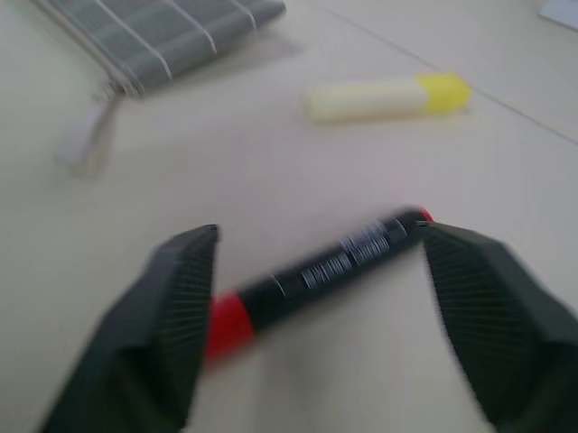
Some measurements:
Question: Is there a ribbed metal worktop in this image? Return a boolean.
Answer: false

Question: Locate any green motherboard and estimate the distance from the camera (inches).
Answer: not in view

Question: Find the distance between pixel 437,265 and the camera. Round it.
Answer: 4 in

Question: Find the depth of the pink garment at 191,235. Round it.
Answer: pink garment not visible

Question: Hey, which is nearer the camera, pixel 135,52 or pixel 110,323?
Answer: pixel 110,323

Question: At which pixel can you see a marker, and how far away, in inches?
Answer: 316,275, 5 in

